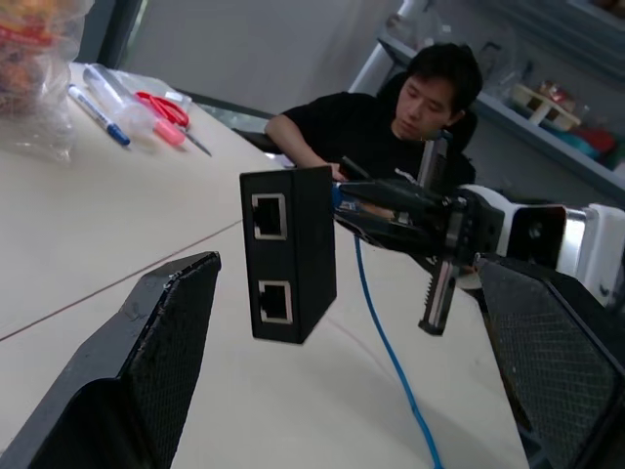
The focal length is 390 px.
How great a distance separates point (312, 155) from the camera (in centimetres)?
100.4

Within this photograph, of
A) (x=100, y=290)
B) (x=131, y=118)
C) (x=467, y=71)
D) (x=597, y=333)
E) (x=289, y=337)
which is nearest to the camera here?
(x=597, y=333)

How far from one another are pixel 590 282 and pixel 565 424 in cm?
13.6

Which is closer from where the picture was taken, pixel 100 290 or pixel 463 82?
pixel 100 290

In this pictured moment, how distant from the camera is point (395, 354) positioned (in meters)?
0.390

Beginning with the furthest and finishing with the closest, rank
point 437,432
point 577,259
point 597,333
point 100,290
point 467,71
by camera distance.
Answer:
1. point 467,71
2. point 437,432
3. point 100,290
4. point 577,259
5. point 597,333

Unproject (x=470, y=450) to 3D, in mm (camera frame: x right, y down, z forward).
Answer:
(136, 187, 332)

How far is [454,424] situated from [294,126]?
865 mm

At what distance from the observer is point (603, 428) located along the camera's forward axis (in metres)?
0.060

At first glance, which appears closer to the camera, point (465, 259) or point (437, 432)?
point (465, 259)

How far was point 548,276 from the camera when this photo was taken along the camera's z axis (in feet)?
0.255

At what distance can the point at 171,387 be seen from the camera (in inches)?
2.78

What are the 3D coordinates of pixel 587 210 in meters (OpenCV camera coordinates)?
(0.131, -0.012, 0.183)

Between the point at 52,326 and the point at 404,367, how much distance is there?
299 mm

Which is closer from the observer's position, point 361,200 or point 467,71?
point 361,200

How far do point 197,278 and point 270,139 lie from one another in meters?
1.014

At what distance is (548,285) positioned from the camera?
7.4cm

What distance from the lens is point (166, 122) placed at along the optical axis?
50.8 cm

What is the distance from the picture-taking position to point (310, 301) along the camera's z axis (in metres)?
0.131

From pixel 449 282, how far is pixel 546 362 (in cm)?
13.5

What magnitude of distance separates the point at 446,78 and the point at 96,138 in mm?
830

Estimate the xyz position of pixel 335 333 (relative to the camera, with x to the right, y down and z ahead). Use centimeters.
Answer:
(2.1, 9.1, 36.2)

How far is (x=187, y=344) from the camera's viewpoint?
0.078m
